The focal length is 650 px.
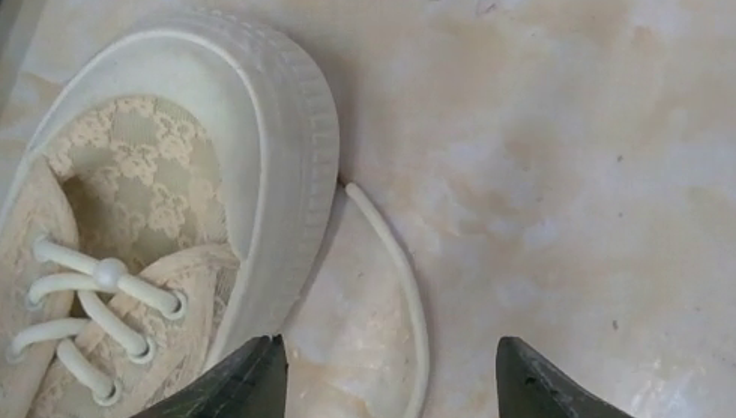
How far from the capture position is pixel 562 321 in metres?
0.213

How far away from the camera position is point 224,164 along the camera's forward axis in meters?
0.189

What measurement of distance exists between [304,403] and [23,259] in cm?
10.4

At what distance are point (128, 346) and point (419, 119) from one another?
11.8 centimetres

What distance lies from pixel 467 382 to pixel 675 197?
0.302 feet

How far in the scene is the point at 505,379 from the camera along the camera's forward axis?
0.131 metres

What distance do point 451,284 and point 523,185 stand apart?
4.2cm

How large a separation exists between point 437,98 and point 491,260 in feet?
0.191

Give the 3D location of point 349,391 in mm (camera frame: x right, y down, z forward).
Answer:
(-6, 66, 230)

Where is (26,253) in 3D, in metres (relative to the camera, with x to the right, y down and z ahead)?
(-0.106, 0.014, 0.206)

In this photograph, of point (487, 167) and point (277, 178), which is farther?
point (487, 167)

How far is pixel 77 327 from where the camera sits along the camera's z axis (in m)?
0.194

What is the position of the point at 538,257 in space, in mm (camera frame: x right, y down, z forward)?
(57, 16, 215)

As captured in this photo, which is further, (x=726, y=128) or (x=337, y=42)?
(x=337, y=42)

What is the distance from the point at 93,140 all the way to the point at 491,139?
0.412 ft

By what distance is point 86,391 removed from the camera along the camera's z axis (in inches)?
7.54

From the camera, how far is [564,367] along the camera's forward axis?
21.2 cm

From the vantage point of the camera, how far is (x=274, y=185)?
0.193 meters

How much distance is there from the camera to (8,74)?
0.267 m

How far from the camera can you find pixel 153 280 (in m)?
0.192

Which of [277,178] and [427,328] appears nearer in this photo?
[277,178]
